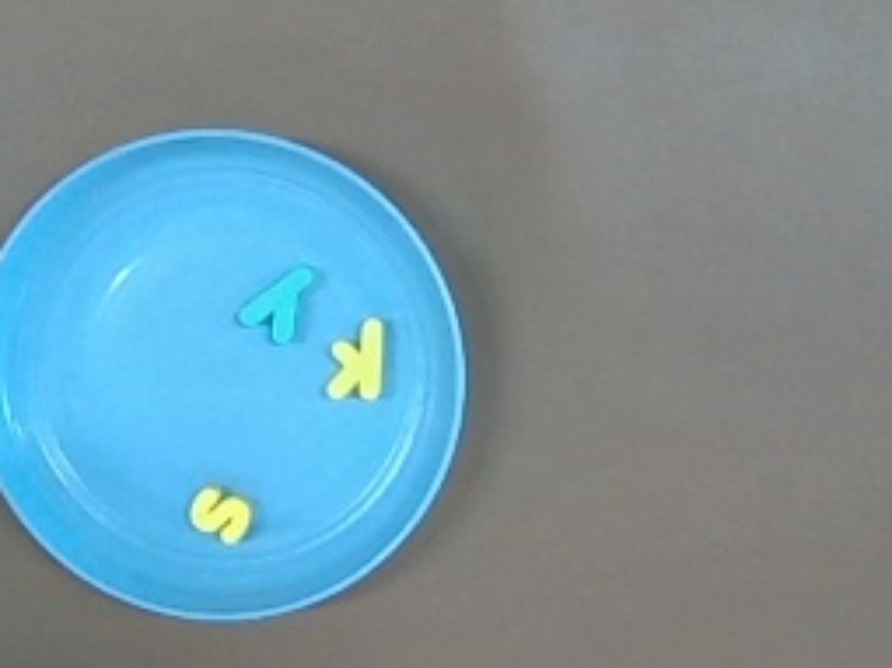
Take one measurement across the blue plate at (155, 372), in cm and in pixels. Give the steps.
Real size: about 19.8 cm
Edge pixels: (216, 131), (216, 617)
Size in the image = 617 - 131 = 486 px
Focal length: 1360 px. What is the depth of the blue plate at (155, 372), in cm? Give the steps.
Depth = focal length * real size / size in the image = 1360 * 19.8 / 486 = 55.4 cm
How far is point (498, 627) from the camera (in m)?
0.58
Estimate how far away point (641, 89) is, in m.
0.55
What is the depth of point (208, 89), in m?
0.55
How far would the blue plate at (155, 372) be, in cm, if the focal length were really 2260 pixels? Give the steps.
Depth = focal length * real size / size in the image = 2260 * 19.8 / 486 = 92.1 cm
